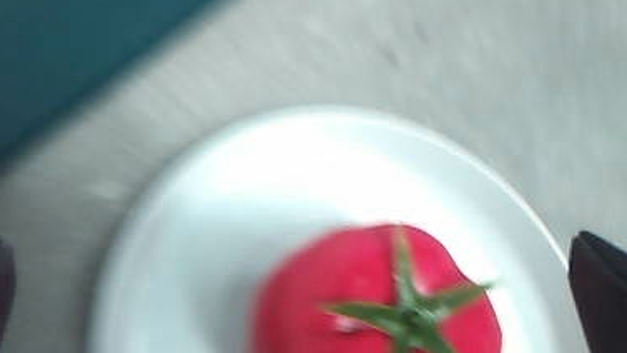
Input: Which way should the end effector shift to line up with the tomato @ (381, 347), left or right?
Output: Right, I think.
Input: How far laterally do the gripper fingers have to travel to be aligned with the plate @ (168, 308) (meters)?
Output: For the plate @ (168, 308): 0.048 meters left.
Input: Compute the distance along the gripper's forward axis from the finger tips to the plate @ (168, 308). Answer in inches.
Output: 5.1 inches more.
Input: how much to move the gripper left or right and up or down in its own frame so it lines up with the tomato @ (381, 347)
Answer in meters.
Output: Go 0.026 meters right and 0.089 meters down.
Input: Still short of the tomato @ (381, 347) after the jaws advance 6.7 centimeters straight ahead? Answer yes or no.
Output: Yes.
